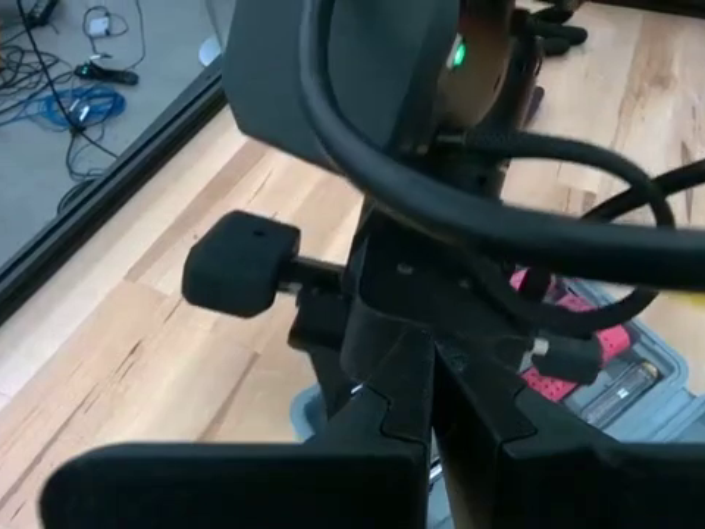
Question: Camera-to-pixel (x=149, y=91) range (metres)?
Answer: approx. 2.00 metres

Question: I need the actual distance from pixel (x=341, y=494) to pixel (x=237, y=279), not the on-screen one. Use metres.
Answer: approx. 0.17 metres

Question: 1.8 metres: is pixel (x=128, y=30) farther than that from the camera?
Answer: yes

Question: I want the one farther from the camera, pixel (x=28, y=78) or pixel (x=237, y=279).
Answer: pixel (x=28, y=78)

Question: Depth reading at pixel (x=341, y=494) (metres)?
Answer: approx. 0.04 metres

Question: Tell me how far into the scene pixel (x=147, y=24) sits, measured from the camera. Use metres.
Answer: approx. 2.36 metres

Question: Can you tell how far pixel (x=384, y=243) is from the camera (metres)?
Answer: approx. 0.17 metres

